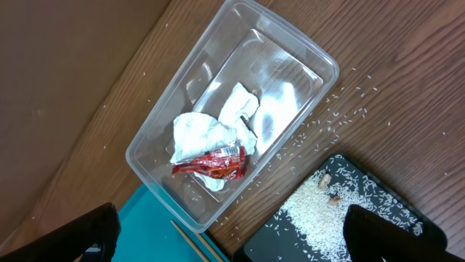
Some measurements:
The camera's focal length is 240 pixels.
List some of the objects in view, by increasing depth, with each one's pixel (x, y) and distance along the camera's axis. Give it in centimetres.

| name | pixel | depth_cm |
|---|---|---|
| red wrapper | [227, 162] | 41.1 |
| black tray | [278, 239] | 41.4 |
| clear plastic container | [246, 43] | 41.8 |
| crumpled white tissue | [195, 134] | 43.5 |
| teal mat | [147, 233] | 50.9 |

